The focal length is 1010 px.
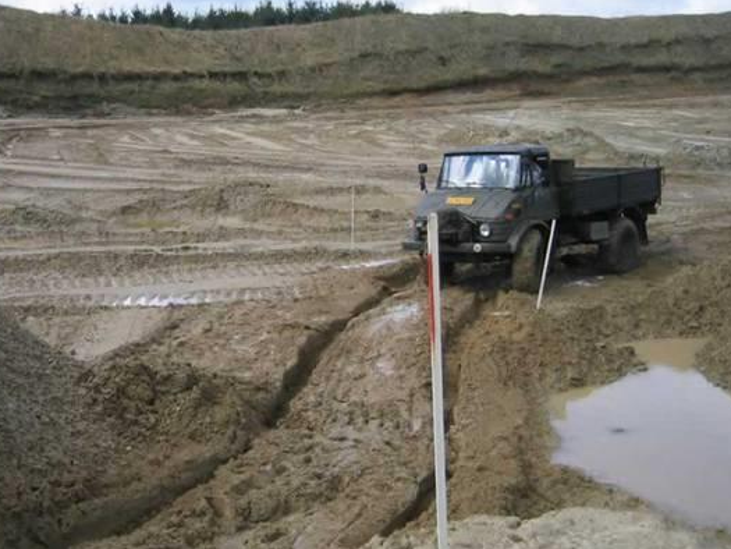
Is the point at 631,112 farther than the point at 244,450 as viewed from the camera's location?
Yes

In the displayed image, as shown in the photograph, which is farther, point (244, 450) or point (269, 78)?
point (269, 78)

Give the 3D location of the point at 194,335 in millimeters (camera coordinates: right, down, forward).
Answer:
(-1919, 678, 11340)

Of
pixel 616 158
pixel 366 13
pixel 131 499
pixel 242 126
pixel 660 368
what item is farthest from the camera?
pixel 366 13

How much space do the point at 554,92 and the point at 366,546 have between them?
3620 cm

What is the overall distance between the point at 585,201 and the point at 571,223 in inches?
14.6

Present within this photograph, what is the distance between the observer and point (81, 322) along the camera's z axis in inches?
489

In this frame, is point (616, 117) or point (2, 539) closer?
point (2, 539)

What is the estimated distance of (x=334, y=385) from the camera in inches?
385

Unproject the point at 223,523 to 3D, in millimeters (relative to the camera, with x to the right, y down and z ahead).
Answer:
(-931, 1627, 6656)

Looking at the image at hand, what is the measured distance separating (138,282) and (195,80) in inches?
895

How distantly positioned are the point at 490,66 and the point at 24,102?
59.8 ft

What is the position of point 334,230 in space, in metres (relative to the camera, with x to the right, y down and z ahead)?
(-0.54, -0.77, 17.84)

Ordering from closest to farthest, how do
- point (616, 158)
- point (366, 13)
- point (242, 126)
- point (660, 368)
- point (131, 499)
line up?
point (131, 499) → point (660, 368) → point (616, 158) → point (242, 126) → point (366, 13)

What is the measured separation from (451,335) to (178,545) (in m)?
5.69

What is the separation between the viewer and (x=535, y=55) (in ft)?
137

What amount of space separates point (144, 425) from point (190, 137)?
20.6 m

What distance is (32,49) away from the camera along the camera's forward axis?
3446 cm

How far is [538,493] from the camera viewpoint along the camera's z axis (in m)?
7.28

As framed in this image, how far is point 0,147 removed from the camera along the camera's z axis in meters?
24.3

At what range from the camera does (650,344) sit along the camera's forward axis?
1139 centimetres

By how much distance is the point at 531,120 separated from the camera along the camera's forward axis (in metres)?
30.5

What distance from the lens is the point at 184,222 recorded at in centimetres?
1834
